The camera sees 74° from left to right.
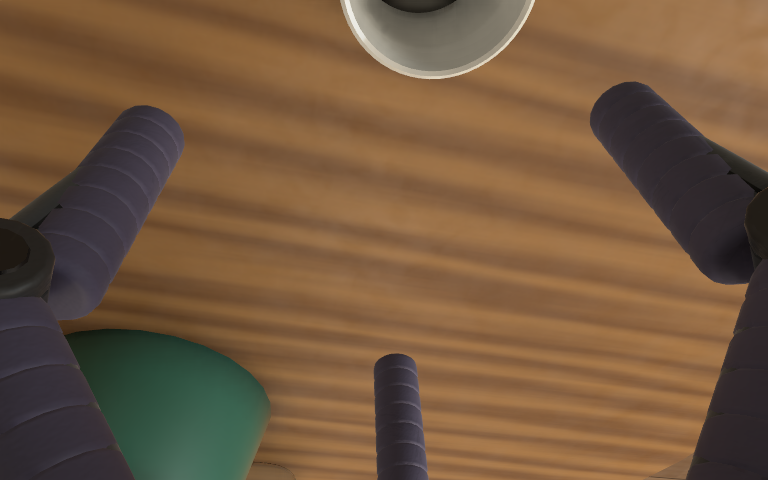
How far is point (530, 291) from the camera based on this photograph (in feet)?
1.619

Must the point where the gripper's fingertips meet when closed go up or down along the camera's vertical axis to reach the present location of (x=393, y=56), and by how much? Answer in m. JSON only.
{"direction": "up", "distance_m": 0.087}

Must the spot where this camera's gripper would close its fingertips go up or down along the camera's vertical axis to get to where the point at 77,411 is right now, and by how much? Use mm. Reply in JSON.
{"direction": "down", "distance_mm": 24}

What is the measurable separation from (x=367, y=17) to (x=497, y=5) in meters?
0.067

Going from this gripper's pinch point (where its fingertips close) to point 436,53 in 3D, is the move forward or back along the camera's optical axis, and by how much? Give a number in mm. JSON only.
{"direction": "forward", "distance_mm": 140}

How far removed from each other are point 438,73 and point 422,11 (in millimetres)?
85

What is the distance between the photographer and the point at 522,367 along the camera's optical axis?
57.4 centimetres

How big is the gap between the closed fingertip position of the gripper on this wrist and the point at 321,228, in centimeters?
30.8

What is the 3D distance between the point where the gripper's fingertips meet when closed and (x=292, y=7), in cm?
24.1

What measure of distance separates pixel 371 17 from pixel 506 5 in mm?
70

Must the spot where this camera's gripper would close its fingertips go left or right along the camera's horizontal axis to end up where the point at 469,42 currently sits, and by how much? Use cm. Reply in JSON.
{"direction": "right", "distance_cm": 4.3}

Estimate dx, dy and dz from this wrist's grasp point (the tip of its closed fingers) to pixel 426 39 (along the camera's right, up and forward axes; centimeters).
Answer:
(2.2, 10.7, 15.5)

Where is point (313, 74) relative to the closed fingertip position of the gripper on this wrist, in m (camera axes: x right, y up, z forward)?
(-0.049, 0.107, 0.216)

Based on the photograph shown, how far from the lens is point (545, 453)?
2.326ft

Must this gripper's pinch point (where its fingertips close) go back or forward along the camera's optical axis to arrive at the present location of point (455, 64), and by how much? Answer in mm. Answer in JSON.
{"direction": "forward", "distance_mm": 126}

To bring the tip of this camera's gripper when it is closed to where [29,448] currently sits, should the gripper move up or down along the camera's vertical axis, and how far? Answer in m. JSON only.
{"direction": "down", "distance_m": 0.026}

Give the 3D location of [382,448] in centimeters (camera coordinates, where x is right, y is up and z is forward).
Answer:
(0.0, -5.8, 14.2)

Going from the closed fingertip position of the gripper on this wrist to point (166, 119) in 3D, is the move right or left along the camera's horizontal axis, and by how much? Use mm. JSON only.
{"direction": "left", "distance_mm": 46}

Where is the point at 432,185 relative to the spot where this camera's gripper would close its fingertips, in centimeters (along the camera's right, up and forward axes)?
(3.7, 3.9, 27.9)

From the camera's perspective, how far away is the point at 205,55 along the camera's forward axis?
13.18 inches
